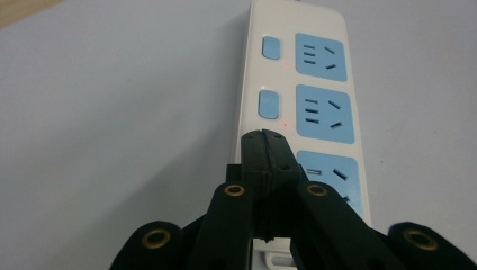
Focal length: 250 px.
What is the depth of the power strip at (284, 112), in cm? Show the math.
Actual size ≈ 7.2 cm
Opposite edges: (237, 112), (357, 112)
Size in pixels = 357 - 237 = 120 px
Depth = focal length * actual size / size in pixels = 250 * 7.2 / 120 = 15.0 cm
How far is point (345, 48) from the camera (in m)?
0.164
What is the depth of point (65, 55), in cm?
15.9
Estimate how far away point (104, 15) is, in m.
0.177
